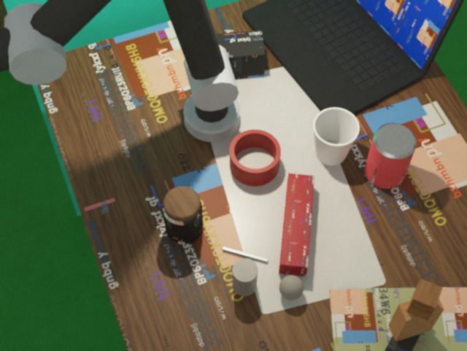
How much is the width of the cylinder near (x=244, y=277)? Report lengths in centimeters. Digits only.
4

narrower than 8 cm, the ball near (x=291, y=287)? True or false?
True.

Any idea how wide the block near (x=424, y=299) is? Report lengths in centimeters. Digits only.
4

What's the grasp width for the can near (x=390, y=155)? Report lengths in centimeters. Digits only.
7

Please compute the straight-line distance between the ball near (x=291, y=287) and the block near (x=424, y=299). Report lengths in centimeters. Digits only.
24

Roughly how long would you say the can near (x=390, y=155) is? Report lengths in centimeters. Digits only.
12

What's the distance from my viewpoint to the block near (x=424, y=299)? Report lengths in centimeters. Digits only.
114

